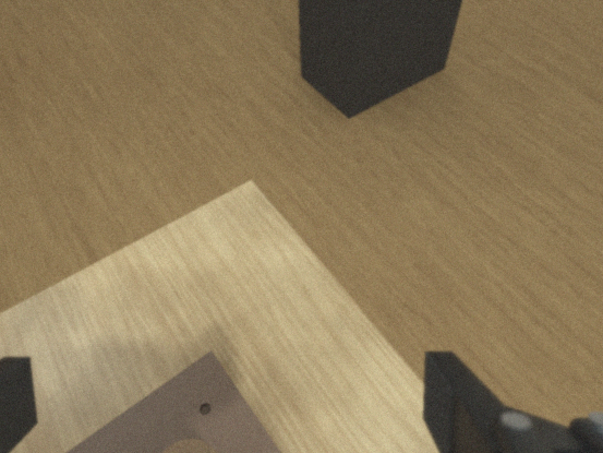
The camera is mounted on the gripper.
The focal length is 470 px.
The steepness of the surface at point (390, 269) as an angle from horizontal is 0°.
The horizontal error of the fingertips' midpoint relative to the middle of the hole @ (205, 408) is 6.0 cm.
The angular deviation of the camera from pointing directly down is 35°.
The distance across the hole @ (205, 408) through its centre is 0.7 cm.
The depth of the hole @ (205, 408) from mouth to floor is 0.5 cm.
